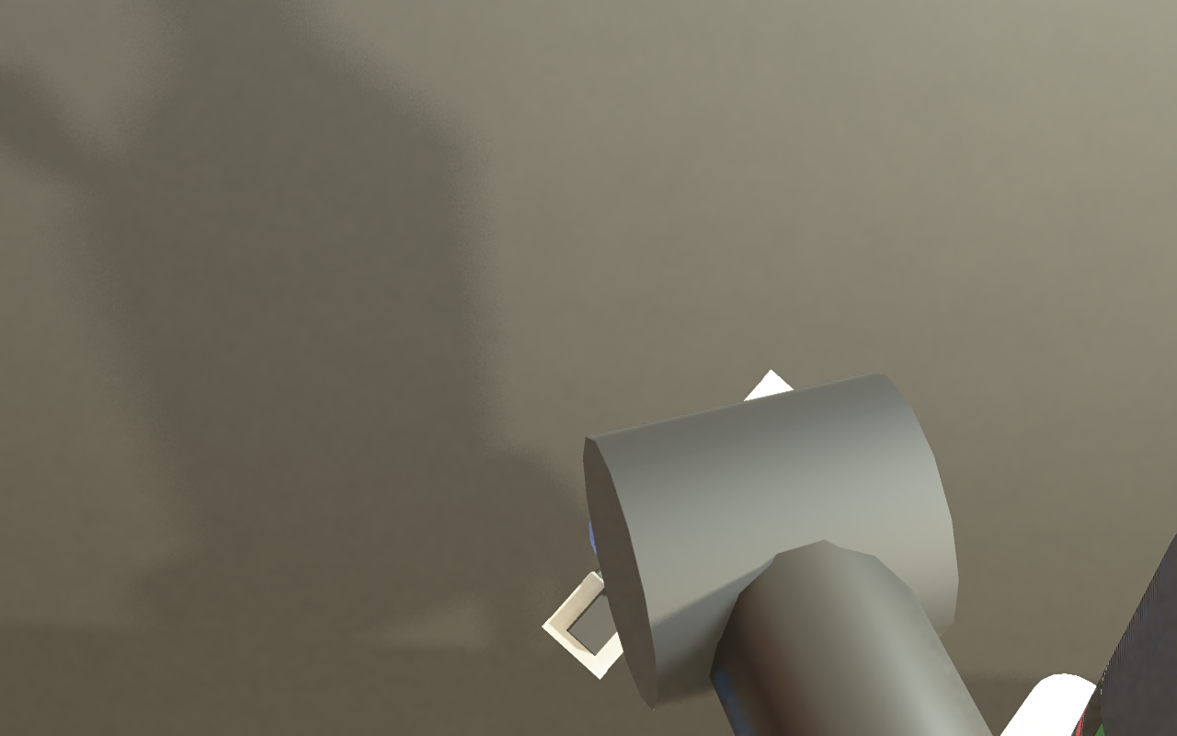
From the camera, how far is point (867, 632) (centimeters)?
32.5 cm

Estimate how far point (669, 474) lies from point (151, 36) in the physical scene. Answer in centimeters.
67.1 cm

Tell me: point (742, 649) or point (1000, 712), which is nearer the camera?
point (742, 649)

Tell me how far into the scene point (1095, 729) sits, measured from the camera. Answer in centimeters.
56.9 cm

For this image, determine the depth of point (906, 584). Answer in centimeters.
34.4 cm

